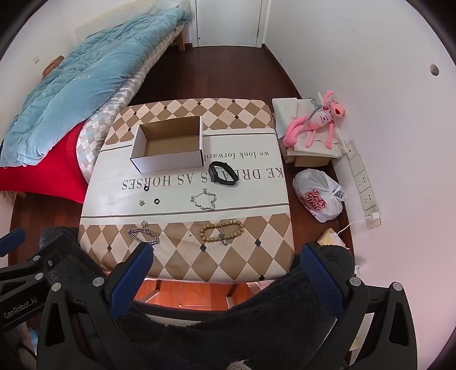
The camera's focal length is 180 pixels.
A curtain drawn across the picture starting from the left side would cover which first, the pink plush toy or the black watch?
the black watch
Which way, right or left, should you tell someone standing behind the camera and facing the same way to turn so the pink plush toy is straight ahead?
right
